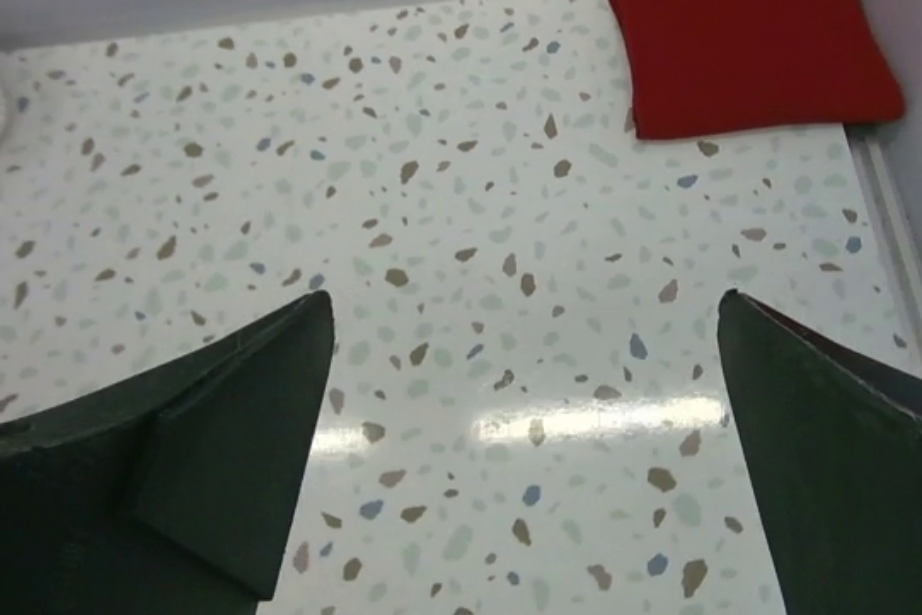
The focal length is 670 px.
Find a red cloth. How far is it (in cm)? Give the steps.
Pixel: (745, 33)
Endpoints: (625, 45), (868, 24)
Size in pixels = sqrt((868 - 625)**2 + (45 - 24)**2) = 244 px
Real size ~ 23.5 cm
Distance = focal length * real size / size in pixels = 670 * 23.5 / 244 = 64.5 cm
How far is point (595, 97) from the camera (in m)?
0.629
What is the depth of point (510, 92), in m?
0.639
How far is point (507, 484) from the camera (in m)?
0.500
